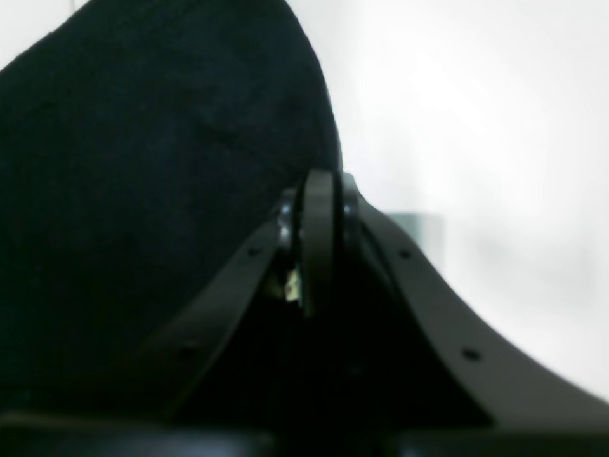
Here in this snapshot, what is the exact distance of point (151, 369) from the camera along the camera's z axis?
56 millimetres

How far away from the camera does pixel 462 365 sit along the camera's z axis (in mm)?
53

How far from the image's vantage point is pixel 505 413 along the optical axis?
4.4 cm

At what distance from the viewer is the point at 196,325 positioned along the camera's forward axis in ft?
0.216

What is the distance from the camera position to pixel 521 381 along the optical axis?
4.9 centimetres

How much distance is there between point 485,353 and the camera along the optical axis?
55 mm

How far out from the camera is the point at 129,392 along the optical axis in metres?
0.051

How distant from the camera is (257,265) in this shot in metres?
0.083

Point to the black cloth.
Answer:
(111, 190)
